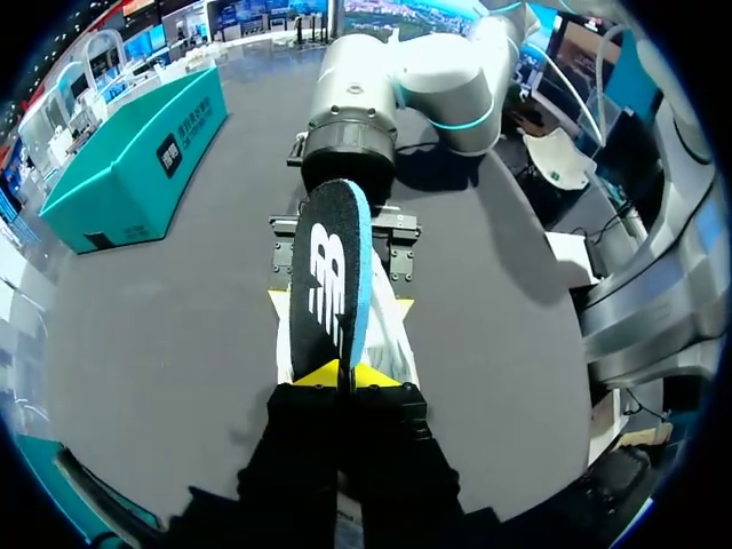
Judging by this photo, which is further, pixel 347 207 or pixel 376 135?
pixel 376 135

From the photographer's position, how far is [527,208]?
350mm

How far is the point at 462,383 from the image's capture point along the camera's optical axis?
0.216 metres

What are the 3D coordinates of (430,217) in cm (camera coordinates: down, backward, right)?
(-7.5, -31.1, 9.8)

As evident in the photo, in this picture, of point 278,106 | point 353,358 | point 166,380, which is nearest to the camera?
point 353,358

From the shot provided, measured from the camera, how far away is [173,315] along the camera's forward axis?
8.62 inches

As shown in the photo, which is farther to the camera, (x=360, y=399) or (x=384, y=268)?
(x=384, y=268)

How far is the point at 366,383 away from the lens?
0.308ft

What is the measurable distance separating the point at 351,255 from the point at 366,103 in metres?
0.176

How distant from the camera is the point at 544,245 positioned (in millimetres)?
315

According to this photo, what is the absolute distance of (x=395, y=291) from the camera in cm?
19.8

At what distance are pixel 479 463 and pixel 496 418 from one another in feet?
0.182

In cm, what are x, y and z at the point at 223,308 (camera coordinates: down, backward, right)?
(3.7, -23.1, -14.5)

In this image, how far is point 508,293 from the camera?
10.55 inches

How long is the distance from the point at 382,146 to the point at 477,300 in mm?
206

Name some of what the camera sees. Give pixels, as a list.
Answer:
- insole (333,287)

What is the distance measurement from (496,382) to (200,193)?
0.473 m

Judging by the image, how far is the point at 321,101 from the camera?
7.76 inches
